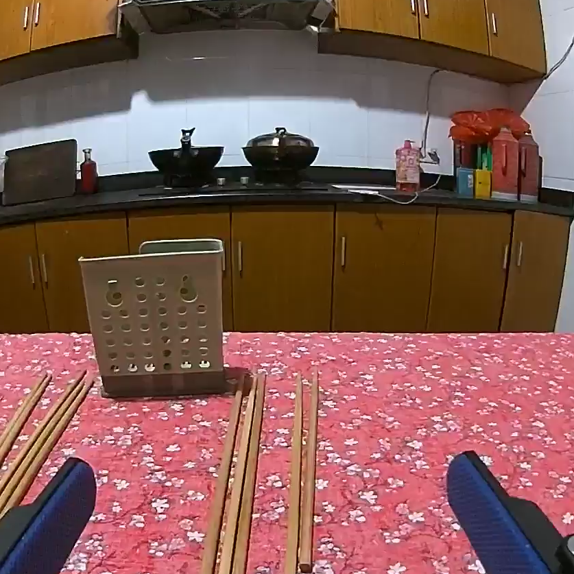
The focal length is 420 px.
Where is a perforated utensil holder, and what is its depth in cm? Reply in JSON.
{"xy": [156, 302], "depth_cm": 38.2}
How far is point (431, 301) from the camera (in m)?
1.67
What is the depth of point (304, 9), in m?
1.46
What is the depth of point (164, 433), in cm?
35.7
